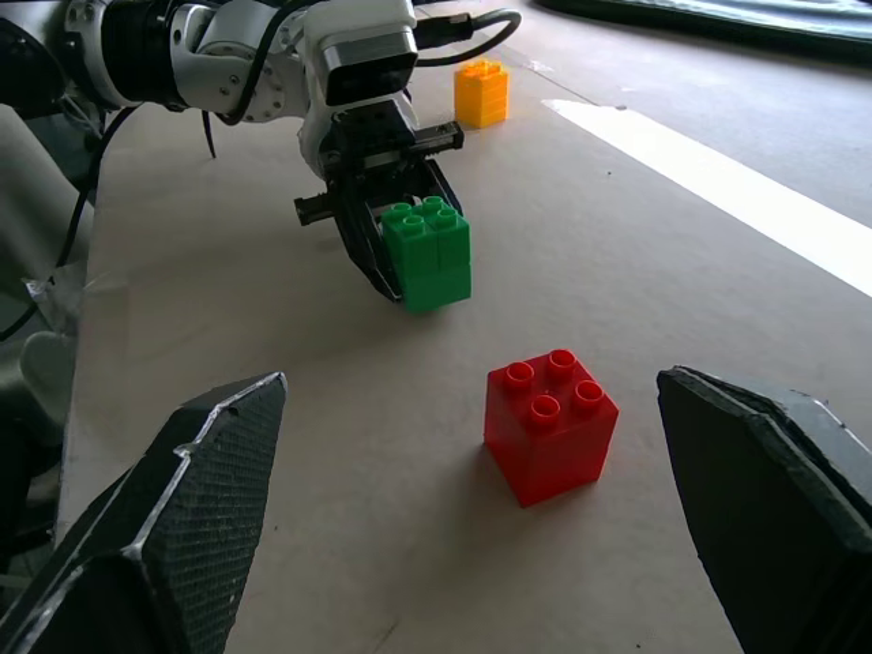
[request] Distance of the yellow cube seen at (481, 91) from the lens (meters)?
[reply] 0.395
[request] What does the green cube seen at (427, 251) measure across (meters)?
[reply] 0.035
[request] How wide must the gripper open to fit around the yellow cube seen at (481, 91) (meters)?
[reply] 0.041
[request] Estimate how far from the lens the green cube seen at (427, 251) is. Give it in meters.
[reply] 0.228
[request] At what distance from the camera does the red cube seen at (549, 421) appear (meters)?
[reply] 0.159
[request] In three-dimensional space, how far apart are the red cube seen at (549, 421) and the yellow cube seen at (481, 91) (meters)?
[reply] 0.310
